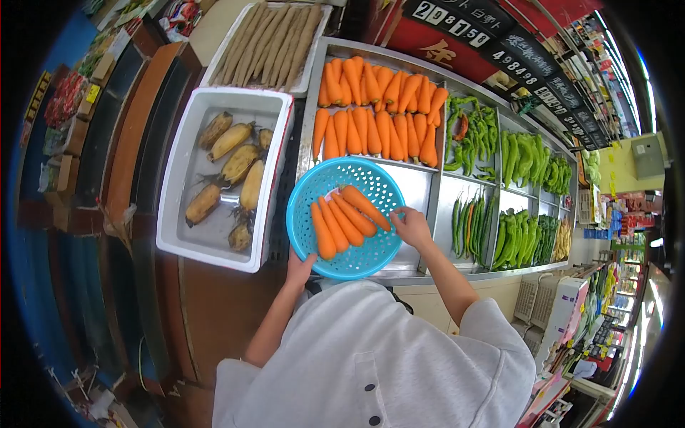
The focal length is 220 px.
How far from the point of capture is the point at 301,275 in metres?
0.51

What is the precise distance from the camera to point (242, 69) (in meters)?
0.61

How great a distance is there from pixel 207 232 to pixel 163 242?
157 millimetres

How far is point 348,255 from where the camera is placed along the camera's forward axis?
2.148 ft

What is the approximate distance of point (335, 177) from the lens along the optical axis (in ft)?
2.05

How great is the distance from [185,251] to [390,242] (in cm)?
57.3

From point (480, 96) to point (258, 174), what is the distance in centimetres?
98.5

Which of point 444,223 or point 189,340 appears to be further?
point 189,340

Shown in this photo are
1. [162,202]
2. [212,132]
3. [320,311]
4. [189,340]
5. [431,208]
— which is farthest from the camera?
[189,340]

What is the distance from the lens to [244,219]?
1.961 ft

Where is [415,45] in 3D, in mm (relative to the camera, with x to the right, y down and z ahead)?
(273, -649, 604)

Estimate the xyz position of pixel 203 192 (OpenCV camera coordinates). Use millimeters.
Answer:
(-423, -73, 562)

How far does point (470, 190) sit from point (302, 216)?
0.72 meters

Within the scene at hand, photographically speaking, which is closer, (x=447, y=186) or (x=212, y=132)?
(x=212, y=132)

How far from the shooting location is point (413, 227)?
49.3 cm

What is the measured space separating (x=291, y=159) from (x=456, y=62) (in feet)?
2.55

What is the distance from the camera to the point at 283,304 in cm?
46.6

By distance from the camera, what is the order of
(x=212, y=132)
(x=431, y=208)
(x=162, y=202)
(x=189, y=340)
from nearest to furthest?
(x=162, y=202) < (x=212, y=132) < (x=431, y=208) < (x=189, y=340)

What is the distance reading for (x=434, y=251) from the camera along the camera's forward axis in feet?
1.49

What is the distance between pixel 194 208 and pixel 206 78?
524 millimetres

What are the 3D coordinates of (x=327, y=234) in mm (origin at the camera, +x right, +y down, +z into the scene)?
(-44, 48, 599)

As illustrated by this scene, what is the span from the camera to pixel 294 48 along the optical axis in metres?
0.64
